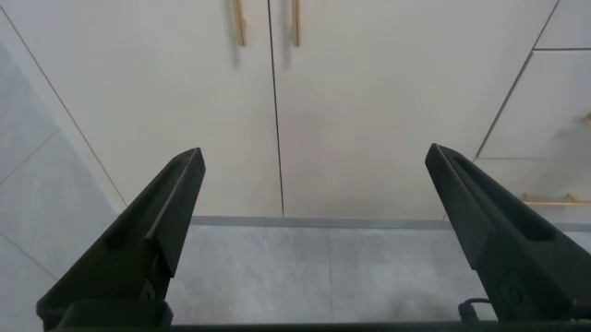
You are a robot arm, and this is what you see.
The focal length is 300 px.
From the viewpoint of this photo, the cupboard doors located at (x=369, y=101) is 0.510 m away.
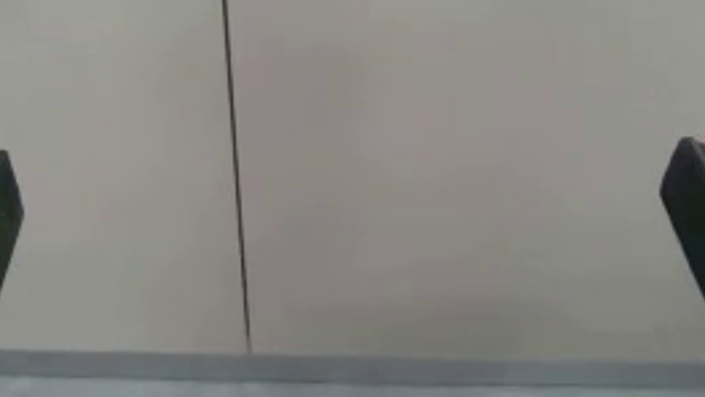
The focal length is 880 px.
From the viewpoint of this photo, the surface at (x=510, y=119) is 0.575 m away.
